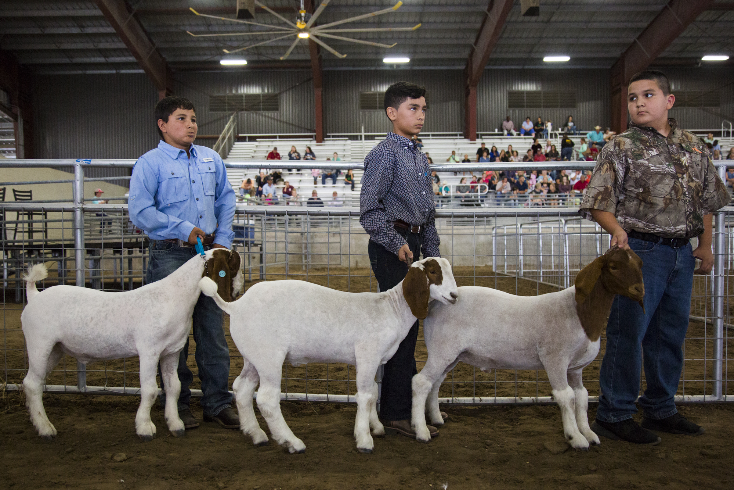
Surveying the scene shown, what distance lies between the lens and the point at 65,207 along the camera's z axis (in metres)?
3.99

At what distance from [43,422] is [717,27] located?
88.9 feet

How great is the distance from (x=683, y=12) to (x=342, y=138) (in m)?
15.3

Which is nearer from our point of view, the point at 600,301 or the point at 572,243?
the point at 600,301

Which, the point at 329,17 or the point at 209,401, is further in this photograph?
the point at 329,17

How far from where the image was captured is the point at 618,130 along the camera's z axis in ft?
82.0

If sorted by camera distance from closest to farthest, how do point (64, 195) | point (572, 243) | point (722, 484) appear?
point (722, 484) < point (572, 243) < point (64, 195)

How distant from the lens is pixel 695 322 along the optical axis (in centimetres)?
670

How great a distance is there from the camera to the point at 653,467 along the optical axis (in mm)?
2646

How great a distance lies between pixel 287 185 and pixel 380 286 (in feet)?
53.8

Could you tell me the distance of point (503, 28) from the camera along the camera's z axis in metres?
22.4

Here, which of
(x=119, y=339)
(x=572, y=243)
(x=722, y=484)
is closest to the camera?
(x=722, y=484)

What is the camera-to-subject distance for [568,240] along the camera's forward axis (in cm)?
1020

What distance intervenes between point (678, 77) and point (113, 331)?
30.5 m

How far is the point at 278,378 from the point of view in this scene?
110 inches

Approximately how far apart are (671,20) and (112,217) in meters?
22.3

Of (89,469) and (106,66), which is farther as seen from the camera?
(106,66)

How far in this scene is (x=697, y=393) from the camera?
3.89 meters

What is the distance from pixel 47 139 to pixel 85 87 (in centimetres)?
327

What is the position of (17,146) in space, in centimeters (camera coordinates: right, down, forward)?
(-1679, -471, 2462)

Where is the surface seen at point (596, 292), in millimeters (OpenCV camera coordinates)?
(1269, 262, 2840)

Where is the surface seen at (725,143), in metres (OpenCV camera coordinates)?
(16.54, -4.69, 23.64)

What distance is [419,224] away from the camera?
3174mm
